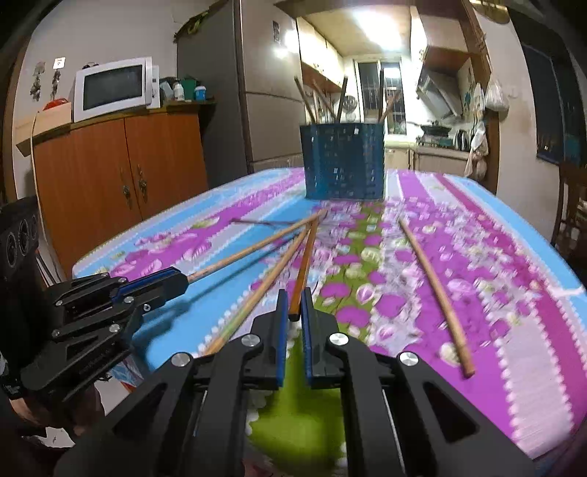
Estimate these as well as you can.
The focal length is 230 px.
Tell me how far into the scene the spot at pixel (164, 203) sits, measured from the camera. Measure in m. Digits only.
0.875
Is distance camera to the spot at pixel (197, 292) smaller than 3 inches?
no
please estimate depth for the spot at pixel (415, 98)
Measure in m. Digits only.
2.567
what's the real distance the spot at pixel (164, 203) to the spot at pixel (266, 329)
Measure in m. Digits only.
0.993
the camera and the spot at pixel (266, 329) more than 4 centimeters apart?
yes
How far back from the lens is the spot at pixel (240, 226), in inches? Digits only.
12.7
